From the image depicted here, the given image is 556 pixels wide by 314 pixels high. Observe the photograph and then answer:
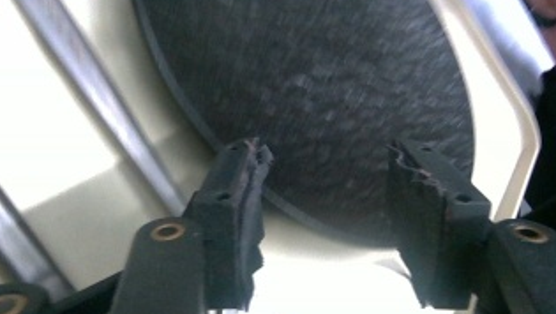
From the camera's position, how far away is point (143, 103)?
0.139 meters

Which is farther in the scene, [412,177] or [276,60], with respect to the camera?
[276,60]

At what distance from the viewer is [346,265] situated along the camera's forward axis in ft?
0.551

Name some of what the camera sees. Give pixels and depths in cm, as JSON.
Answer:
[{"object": "plate", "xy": [313, 78], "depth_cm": 18.9}]

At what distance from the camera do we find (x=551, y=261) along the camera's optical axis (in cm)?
6.0

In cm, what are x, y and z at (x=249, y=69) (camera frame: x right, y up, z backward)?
(-1.2, 3.9, -17.0)

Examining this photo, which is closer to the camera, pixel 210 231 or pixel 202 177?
pixel 210 231

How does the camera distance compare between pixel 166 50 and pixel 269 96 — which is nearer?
pixel 166 50

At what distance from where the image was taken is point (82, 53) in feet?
0.430

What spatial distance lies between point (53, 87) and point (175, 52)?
42 millimetres

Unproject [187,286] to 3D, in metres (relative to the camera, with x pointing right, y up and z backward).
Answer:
(-0.013, -0.019, -0.057)

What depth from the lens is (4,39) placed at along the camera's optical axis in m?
0.119

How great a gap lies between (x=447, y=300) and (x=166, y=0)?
0.138 metres

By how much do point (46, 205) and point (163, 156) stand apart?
39mm

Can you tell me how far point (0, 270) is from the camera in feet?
0.326

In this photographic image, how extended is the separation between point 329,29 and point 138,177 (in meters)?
0.132

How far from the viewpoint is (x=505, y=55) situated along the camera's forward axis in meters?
0.377

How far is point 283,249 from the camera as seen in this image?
15.2cm
